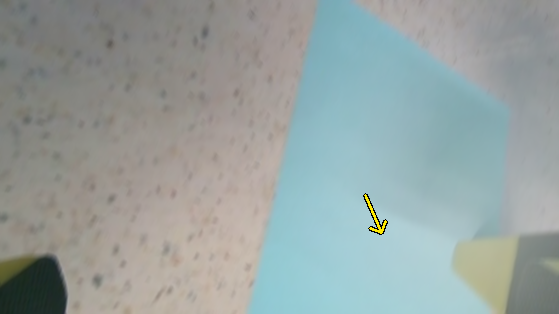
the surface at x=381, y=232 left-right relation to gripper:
Right.
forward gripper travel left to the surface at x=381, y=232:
13 centimeters.
